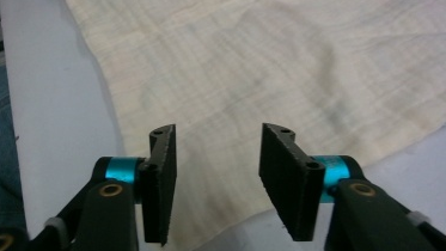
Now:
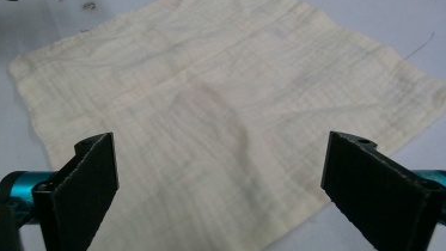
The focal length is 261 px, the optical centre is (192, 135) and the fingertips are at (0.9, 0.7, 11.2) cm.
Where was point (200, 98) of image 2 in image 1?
[273, 16]
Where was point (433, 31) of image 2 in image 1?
out of view
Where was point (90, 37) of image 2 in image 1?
out of view
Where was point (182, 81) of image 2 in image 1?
[250, 0]
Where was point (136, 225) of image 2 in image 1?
[203, 137]
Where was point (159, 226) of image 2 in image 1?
[230, 139]
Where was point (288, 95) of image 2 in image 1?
[380, 17]
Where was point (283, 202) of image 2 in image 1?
[377, 127]
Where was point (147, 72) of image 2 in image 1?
out of view
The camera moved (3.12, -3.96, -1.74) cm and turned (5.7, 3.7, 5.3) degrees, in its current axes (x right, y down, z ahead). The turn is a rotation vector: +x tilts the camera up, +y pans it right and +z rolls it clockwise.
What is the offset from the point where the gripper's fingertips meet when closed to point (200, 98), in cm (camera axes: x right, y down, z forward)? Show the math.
In image 1: (273, 16)
Lens distortion: small
Corrected for the turn = (273, 16) rotated by (-5.7, -3.7, -5.3) degrees = (243, 42)
Shift in y = 42 - 98 = -56 px
Pixels from centre = 42 - 135 = -93 px
Depth = (focal length × move down - pixels from centre × move ahead) / shift = (261 × (-3.96) - (-93) × (-1.74)) / (-56) = (-1033.56 - 161.82) / (-56) = -1195.38 / (-56) = 21.3 cm
Right of the camera = (x - centre x) × depth / focal length = (200 - 192) × 21.3 / 261 = 0.7 cm
Down from the camera = (y - centre y) × depth / focal length = (98 - 135) × 21.3 / 261 = -3.0 cm
Offset = (right, down, depth) - fingertips = (0.7, -3.0, 21.3) - (0.9, 0.7, 11.2) = (-0.2, -3.7, 10.1) cm
Is that point where the fingertips would close? no
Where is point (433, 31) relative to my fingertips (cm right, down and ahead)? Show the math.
In image 1: out of view, so can't triangulate
Estimated depth ≈ 22.5 cm
Right of the camera ≈ 21.0 cm
Down from the camera ≈ -9.1 cm
Offset = (right, down, depth) - fingertips = (21.0, -9.1, 22.5) - (0.9, 0.7, 11.2) = (20.1, -9.8, 11.3) cm
Is that point where the fingertips would close? no
